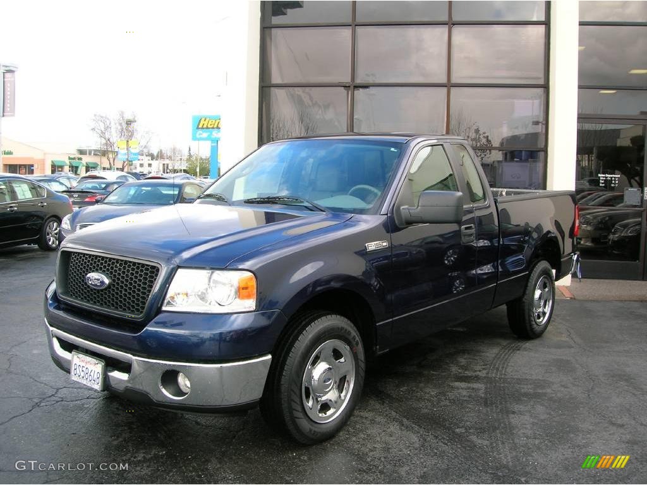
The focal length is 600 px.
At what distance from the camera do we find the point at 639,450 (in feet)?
11.5

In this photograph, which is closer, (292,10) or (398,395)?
(398,395)

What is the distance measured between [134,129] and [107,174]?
4186 centimetres

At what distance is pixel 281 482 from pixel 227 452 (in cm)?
46

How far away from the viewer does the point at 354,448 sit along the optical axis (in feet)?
11.4

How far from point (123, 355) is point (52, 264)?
8336 millimetres

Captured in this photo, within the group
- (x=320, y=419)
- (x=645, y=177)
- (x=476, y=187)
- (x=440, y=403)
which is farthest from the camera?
(x=645, y=177)

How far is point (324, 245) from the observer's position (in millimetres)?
3439

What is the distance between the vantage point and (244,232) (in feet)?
11.4

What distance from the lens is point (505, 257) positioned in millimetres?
5270

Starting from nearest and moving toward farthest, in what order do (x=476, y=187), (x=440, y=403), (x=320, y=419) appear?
(x=320, y=419) < (x=440, y=403) < (x=476, y=187)

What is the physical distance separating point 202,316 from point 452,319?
2.29m

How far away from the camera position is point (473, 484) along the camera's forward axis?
10.1 ft

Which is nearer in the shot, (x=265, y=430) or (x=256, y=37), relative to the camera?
(x=265, y=430)

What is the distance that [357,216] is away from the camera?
12.9ft

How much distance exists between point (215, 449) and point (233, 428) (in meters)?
0.31

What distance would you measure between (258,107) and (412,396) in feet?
23.9

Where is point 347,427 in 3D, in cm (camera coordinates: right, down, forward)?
(15, 117, 378)

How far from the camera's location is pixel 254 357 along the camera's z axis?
305 cm

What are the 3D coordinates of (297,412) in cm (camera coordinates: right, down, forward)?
(-14, 94, 328)

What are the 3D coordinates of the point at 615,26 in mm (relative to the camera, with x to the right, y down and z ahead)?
(4592, -3398, 9398)

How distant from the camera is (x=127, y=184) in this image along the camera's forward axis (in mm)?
11367

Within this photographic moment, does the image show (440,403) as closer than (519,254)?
Yes
